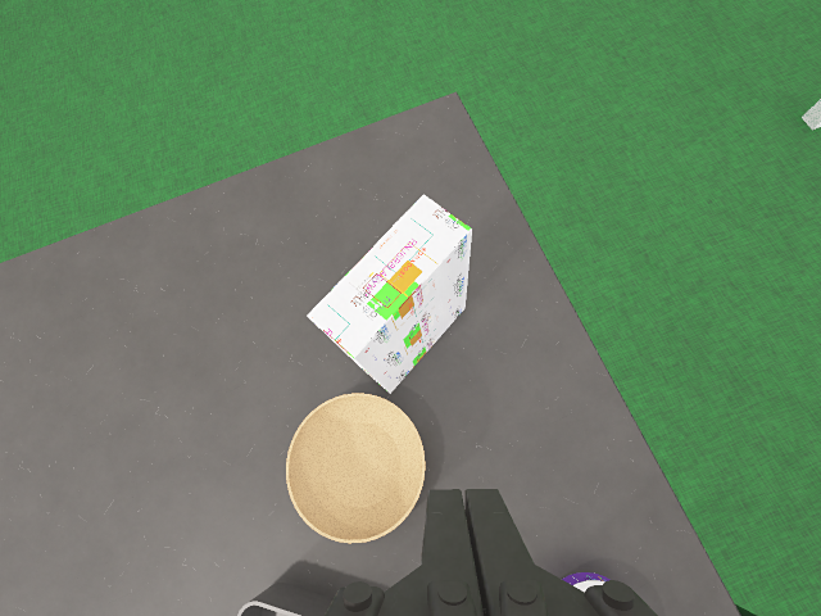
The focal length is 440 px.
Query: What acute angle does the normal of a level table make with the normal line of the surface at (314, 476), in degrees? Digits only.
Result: 33
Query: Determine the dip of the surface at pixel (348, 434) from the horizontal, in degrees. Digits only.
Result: 1
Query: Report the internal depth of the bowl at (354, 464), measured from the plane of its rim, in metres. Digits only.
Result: 0.029
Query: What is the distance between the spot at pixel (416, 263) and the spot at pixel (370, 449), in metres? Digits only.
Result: 0.219
